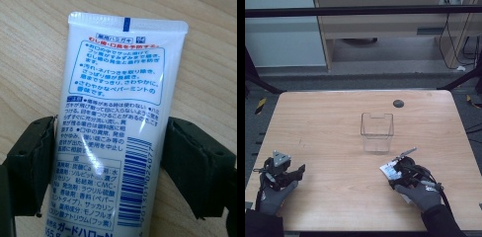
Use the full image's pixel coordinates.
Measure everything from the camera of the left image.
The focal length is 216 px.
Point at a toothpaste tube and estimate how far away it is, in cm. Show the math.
Pixel: (114, 122)
Endpoints: (57, 122), (164, 134)
Apparent span = √((164 − 57)² + (134 − 122)²) = 108 px
Physical span ≈ 4.1 cm
Distance from the camera = focal length × physical span ÷ apparent span = 216 × 4.1 ÷ 108 = 8.2 cm
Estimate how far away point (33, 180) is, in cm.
6.7
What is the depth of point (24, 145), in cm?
7.1
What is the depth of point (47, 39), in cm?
12.1
